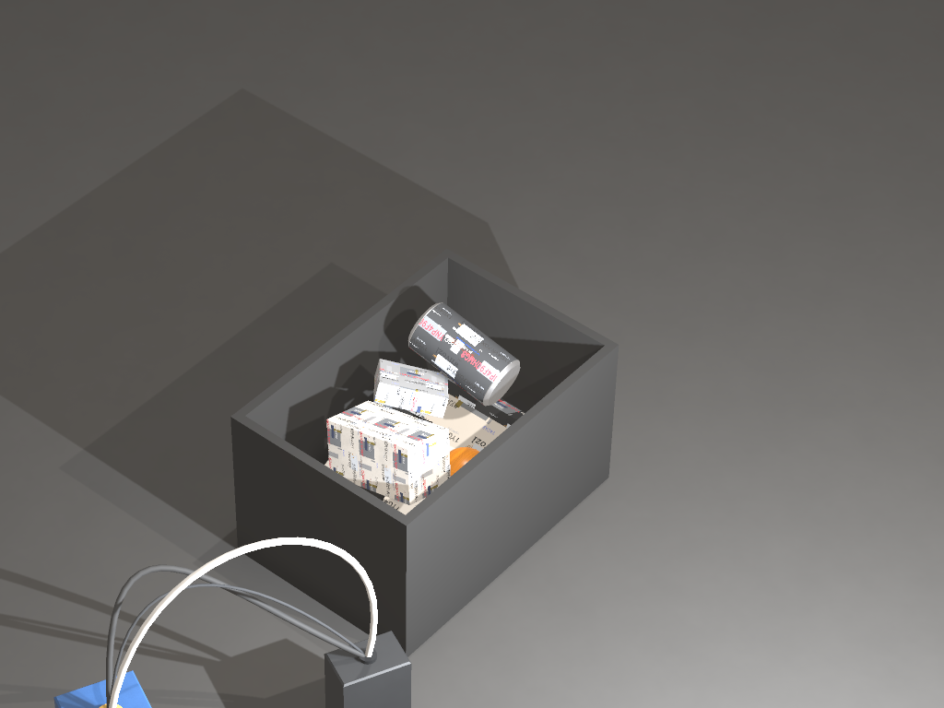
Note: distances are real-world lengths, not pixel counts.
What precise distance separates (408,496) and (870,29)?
4.335ft

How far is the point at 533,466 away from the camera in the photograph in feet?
10.663

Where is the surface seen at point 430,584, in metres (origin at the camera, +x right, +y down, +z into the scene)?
(-0.047, 0.258, 3.177)

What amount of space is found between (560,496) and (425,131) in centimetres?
76.0

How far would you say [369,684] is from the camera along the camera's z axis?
305.7 cm

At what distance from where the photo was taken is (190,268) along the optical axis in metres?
3.697

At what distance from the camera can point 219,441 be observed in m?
3.466

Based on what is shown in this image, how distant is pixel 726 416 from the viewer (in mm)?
3516

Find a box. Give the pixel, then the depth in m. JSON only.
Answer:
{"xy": [389, 452], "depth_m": 3.146}

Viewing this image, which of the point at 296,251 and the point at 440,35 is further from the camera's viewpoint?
the point at 440,35

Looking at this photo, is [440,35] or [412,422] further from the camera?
[440,35]

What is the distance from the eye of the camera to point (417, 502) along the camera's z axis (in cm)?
330.1

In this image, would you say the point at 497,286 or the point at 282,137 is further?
the point at 282,137

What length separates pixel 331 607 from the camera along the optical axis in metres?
3.264

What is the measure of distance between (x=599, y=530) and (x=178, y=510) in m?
0.503

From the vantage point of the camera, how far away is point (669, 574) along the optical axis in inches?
130.68

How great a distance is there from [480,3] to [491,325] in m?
0.874

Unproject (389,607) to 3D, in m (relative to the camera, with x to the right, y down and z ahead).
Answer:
(-0.093, 0.284, 3.179)
